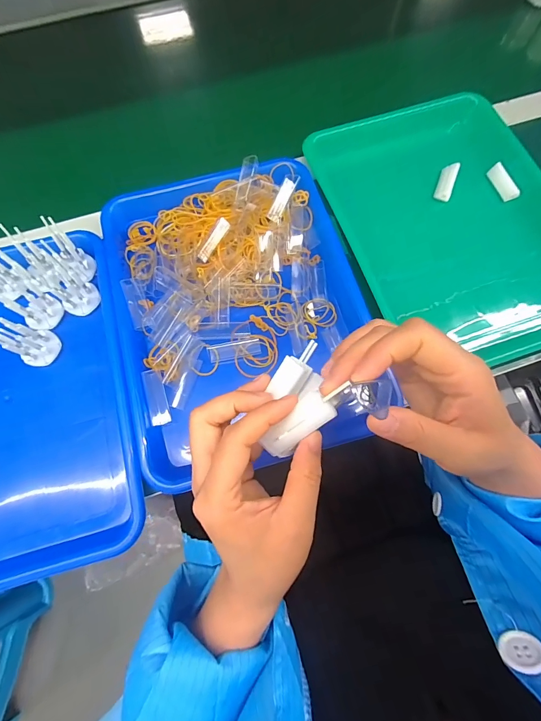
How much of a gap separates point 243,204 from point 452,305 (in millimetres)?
258

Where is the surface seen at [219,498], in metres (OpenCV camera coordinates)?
(-0.028, 0.074, 0.184)

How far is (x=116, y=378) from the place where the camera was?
1.043 feet

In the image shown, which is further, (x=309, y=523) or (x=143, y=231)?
(x=143, y=231)

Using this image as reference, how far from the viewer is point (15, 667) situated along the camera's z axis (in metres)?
0.855

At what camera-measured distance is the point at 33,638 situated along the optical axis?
90.9cm

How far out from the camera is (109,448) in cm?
32.7

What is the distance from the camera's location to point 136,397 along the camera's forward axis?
31.8cm

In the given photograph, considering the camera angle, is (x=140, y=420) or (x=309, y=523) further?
(x=140, y=420)

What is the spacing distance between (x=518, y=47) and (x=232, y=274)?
0.699 meters

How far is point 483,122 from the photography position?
1.394ft

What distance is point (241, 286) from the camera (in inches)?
14.53

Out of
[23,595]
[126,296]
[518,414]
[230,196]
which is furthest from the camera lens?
[23,595]

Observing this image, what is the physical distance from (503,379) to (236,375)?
0.489 metres

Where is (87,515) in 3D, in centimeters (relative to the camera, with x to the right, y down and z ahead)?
(-16.9, 14.1, 31.0)

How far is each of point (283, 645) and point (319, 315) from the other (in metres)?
0.274

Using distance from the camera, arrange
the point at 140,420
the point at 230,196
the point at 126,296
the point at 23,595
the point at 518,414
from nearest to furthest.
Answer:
the point at 140,420 < the point at 126,296 < the point at 230,196 < the point at 518,414 < the point at 23,595

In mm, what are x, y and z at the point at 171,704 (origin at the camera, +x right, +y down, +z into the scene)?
(-59, 203, 205)

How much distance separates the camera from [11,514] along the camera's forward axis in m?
0.307

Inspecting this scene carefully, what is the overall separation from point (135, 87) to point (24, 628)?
2.111 m

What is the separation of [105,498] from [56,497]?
46 millimetres

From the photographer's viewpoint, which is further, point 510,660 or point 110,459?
point 110,459

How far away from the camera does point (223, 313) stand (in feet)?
1.180
